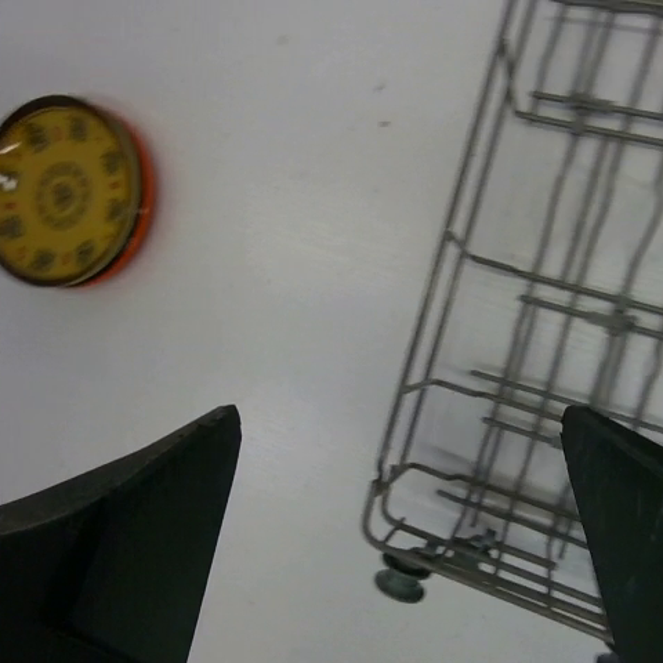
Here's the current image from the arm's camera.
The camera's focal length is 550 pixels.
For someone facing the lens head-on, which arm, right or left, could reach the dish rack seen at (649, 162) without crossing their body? left
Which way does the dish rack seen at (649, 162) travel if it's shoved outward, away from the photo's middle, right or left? right
